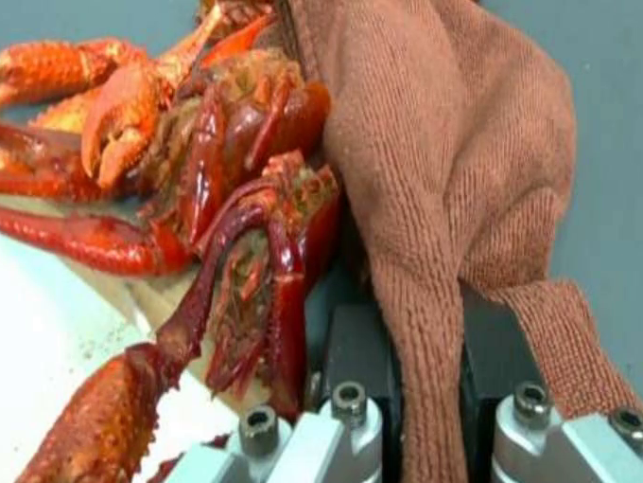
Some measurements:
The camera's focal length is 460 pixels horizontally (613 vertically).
(1) Tell me the distance from the viewpoint to the surface at x=202, y=163. In meters, please. Number only.
Solution: 0.134
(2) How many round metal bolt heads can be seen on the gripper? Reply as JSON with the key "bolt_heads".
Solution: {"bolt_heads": 4}
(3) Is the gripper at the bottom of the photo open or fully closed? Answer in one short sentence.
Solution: It is partly open, with cloth between its jaws.
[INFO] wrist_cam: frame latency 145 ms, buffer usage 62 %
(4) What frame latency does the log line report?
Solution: 145 ms
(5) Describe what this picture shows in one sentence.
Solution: A gripper with black pads has a reddish-brown ribbed cloth between its jaws, next to a pile of red crayfish-like shellfish on a blue-grey surface.
